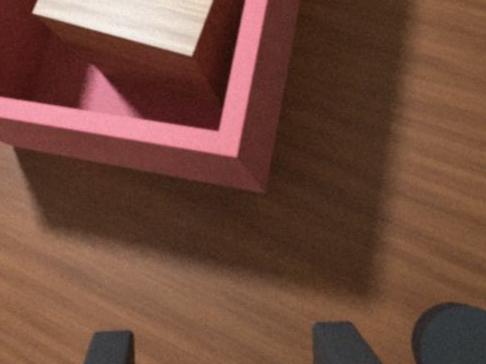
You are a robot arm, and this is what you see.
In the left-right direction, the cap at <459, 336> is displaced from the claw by 6.4 cm right.
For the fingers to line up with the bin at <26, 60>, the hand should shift 7.0 cm left.
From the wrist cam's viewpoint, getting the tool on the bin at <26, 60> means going up.
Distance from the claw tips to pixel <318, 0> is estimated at 12.5 cm.
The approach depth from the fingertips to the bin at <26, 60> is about 6.5 cm.
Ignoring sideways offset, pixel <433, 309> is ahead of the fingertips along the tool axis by 1.2 cm.
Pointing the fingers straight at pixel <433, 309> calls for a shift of 6.3 cm right and 0.6 cm up.
